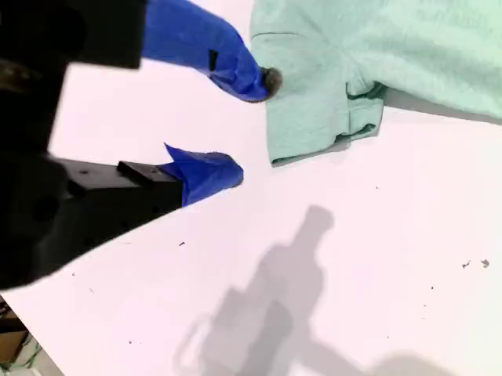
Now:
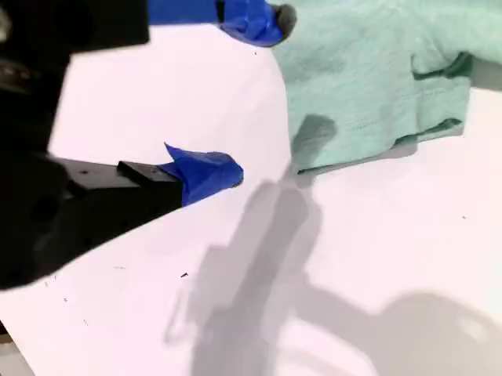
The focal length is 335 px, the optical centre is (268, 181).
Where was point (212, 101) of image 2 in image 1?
[198, 101]
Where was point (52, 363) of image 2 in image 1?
[58, 324]
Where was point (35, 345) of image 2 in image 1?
[42, 311]
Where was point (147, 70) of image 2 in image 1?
[145, 76]
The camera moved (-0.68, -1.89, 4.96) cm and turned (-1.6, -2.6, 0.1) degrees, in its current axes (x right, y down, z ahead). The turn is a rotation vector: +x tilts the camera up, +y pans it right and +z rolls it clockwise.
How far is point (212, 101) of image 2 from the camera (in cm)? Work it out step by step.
Same point in image 1: (198, 101)
Lens distortion: too large to triangulate
Estimated depth: about 18.3 cm
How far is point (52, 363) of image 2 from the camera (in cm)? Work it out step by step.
Same point in image 1: (58, 324)
Lens distortion: too large to triangulate
Estimated depth: about 23.7 cm
